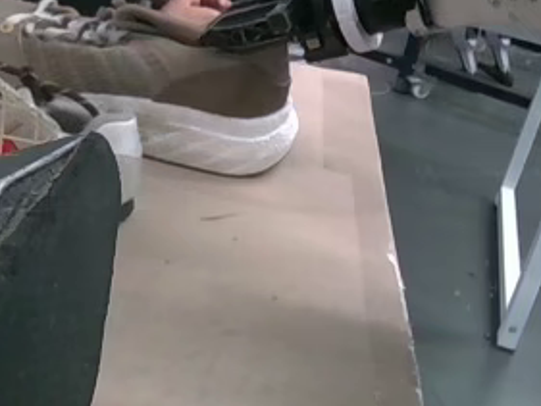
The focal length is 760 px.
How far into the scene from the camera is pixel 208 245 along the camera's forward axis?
412 millimetres

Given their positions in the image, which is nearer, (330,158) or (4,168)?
(4,168)

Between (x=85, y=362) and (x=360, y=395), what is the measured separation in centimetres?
26.7

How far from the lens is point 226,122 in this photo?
470 millimetres

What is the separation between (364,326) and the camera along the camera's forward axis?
379 millimetres

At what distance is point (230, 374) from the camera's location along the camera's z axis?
1.094 ft

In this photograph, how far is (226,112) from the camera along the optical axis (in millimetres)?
468

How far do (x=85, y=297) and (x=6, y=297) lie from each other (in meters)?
0.020

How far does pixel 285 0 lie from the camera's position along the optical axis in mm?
435

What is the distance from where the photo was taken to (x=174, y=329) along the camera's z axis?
35.2 cm

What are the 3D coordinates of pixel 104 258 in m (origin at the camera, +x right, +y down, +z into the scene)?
(-0.020, 0.006, 0.093)

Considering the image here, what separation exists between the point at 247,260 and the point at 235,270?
0.035ft

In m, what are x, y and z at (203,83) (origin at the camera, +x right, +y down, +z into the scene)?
(-0.040, -0.073, 0.458)

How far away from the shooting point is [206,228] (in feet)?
1.397

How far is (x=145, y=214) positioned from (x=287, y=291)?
93 millimetres

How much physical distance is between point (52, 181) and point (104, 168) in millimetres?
16

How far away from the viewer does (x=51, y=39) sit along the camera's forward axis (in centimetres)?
45.5

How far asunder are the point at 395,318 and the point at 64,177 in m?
0.322

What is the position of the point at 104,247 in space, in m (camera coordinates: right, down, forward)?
(-0.020, 0.005, 0.093)
